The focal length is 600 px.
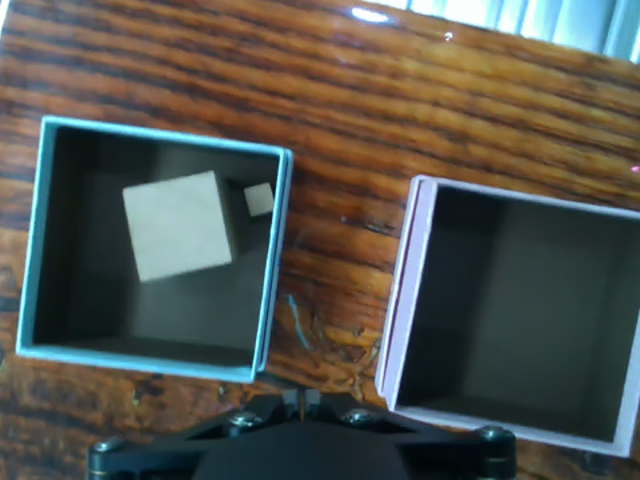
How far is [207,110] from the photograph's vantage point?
43.5 centimetres

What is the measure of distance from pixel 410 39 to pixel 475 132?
8.1 cm

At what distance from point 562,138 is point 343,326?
20.6 centimetres

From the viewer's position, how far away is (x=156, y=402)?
44.9 cm

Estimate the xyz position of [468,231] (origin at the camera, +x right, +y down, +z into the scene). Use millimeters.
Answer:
(106, -6, 431)

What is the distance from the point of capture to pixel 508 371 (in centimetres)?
43.6

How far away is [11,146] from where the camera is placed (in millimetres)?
438

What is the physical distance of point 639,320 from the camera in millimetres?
376

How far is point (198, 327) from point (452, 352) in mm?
185

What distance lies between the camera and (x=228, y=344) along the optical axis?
44.0 centimetres

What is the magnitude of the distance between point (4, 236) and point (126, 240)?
92 millimetres

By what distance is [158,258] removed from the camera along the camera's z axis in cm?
37.6

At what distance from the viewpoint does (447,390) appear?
43.8 centimetres

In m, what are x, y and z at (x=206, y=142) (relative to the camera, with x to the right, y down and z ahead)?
(-0.070, -0.060, 0.367)

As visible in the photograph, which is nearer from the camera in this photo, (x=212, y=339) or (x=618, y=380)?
(x=618, y=380)

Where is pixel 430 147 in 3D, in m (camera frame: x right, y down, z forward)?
(0.079, -0.067, 0.433)

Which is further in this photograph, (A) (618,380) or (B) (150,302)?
(B) (150,302)

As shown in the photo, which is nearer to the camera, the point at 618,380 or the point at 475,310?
the point at 618,380

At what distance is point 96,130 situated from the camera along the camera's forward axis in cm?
38.7

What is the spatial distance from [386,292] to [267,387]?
0.369ft

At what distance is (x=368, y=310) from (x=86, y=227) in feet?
0.701
